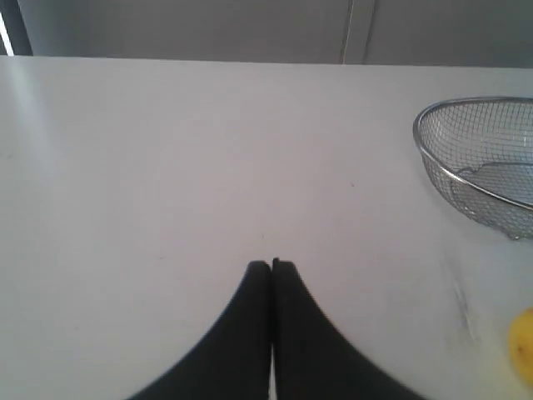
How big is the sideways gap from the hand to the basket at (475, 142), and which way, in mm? Maybe 233 millimetres right.
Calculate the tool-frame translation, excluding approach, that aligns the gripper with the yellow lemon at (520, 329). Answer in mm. The gripper should go 155 millimetres right and 103 millimetres down.
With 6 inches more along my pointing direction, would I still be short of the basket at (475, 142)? Yep.
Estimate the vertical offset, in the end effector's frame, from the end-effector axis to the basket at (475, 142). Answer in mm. For the arm to point straight at the basket at (475, 142), its up/down shift in the gripper frame is 49 millimetres down.
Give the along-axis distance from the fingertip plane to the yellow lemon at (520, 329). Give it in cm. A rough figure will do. Roughly 11 centimetres ahead of the tips.
